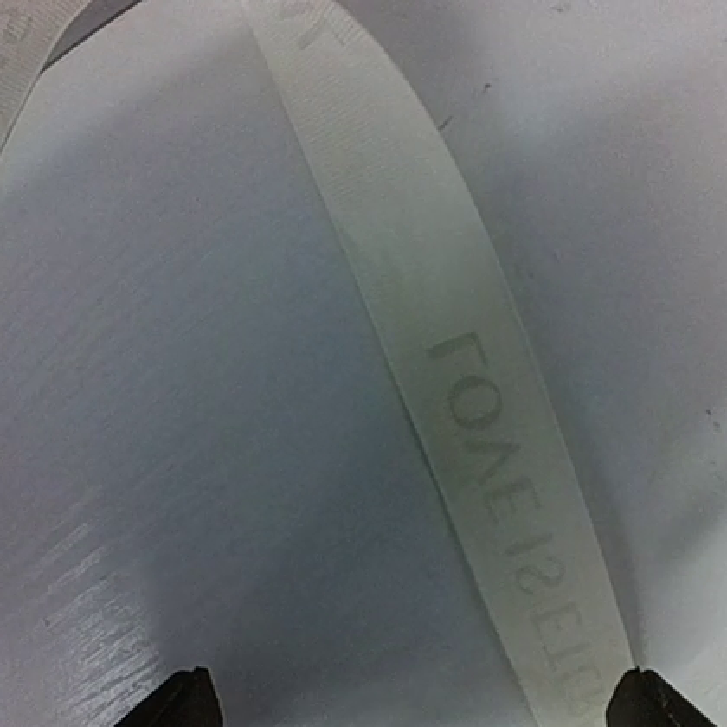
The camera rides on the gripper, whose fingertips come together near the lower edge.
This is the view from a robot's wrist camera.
The side offset from the fingertips to the ribbon located at (471, 416) works out to 0.008 metres right.
The camera sees the ribbon located at (471, 416) at a depth of 0.104 metres.
